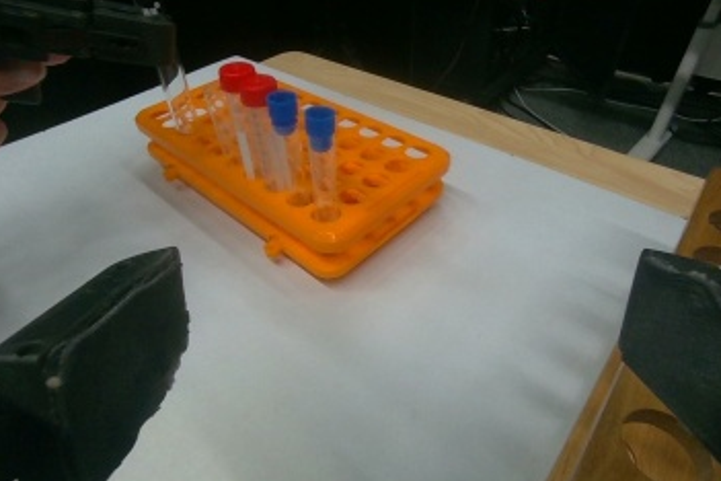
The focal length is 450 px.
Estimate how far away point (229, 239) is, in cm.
32.6
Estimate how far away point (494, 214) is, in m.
0.332
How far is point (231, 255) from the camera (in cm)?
31.3
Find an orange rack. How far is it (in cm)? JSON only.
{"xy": [391, 169], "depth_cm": 31.0}
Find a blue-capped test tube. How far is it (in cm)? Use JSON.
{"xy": [319, 116], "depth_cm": 22.6}
